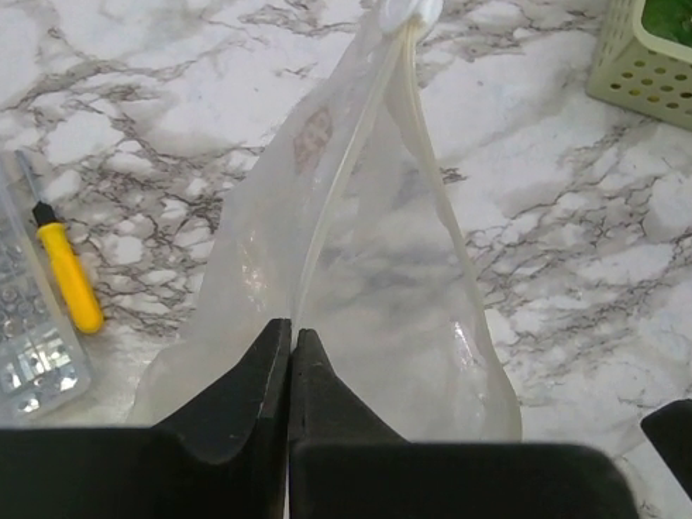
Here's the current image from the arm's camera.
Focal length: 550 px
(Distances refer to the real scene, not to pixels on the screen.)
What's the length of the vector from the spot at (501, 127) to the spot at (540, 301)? 13.8 cm
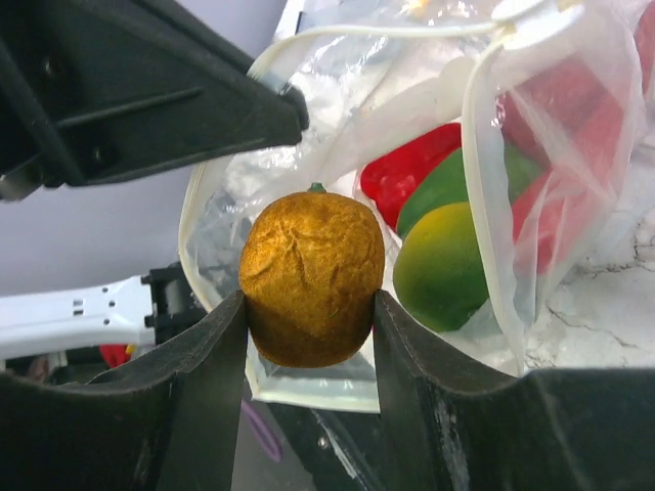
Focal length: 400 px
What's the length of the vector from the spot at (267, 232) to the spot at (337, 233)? 2.3 cm
